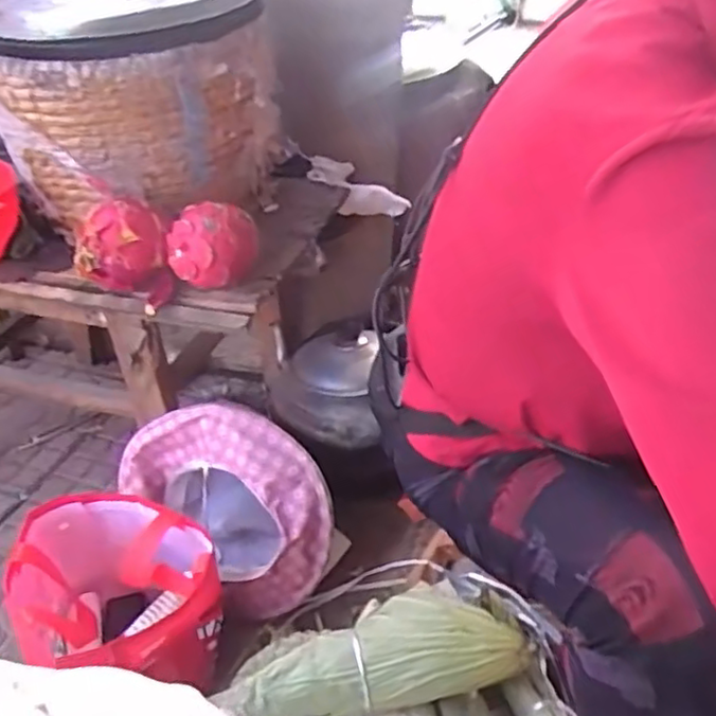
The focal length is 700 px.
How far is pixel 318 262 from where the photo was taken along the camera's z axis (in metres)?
1.178

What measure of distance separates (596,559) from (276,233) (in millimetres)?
596

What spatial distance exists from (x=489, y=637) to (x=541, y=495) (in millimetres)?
232

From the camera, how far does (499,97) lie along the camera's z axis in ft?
1.846

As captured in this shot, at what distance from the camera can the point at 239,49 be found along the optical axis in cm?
81.0

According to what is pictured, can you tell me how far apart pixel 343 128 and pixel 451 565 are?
78.9cm

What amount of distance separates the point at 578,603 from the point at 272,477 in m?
0.445

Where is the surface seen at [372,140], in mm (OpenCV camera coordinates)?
(27, -404, 1311)

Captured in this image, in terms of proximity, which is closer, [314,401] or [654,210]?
[654,210]

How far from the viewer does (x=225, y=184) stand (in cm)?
91.2

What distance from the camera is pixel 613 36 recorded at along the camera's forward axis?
0.464m

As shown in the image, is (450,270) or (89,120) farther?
(89,120)

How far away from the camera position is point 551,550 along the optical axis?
53.6 centimetres

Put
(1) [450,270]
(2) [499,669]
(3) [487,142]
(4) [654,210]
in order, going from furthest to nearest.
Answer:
1. (2) [499,669]
2. (1) [450,270]
3. (3) [487,142]
4. (4) [654,210]

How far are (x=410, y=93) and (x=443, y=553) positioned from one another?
0.808m

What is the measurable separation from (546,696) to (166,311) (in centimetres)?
59.2

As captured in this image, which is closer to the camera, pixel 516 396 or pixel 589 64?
pixel 589 64

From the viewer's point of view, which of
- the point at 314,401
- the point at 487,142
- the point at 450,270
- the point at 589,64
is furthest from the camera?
the point at 314,401

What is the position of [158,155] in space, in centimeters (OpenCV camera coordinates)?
(-22.6, -23.0, 80.9)

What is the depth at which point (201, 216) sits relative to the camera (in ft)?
2.515

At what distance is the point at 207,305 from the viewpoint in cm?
80.2

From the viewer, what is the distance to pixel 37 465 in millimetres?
1217

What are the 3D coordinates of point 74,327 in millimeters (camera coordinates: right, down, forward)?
(-577, -61, 1457)
